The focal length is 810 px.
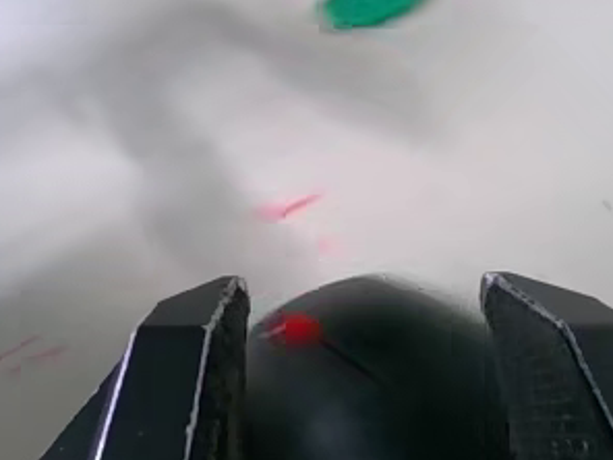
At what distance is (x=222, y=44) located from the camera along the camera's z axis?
1.183 feet

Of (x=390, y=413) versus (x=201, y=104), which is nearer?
(x=390, y=413)

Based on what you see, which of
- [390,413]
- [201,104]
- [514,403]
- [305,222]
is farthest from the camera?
[201,104]

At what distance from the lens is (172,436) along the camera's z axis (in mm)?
65

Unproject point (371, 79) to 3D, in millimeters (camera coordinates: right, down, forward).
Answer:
(23, -54, 291)

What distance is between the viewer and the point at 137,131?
12.69 inches

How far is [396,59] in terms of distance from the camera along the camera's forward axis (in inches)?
11.70

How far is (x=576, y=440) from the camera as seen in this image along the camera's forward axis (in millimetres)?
71

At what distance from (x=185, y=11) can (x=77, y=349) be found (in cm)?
23.1

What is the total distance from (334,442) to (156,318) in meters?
0.06

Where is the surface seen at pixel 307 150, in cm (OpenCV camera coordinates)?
(0.0, -2.7, 26.9)

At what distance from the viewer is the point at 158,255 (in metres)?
0.25

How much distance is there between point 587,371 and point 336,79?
0.785 feet

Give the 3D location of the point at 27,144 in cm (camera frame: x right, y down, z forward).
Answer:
(-12.2, -3.8, 35.2)

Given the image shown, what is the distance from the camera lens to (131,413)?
0.220 feet

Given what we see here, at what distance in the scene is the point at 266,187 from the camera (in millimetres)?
261

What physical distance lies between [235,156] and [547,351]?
21.2cm

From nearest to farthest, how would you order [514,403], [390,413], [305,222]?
[514,403], [390,413], [305,222]

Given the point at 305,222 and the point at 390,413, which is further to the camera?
the point at 305,222

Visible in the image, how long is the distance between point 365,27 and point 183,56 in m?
0.09

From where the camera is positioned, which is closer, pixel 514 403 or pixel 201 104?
pixel 514 403

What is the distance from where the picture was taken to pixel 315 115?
0.29 meters

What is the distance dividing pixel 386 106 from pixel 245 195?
5.7 centimetres
